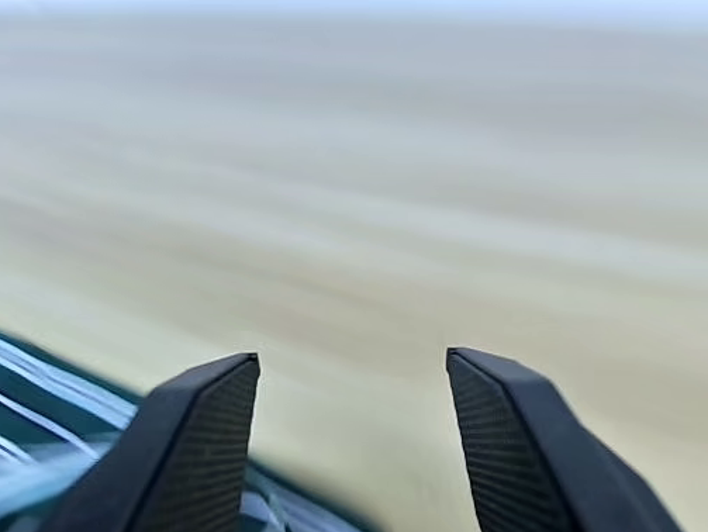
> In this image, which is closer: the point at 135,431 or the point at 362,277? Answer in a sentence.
Between the point at 135,431 and the point at 362,277, the one more in the foreground is the point at 135,431.
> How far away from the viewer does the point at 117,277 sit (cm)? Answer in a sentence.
Measured from the camera, the point at 117,277 is 25.2 cm away.
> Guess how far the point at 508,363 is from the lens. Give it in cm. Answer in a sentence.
The camera is separated from the point at 508,363 by 8.0 cm.
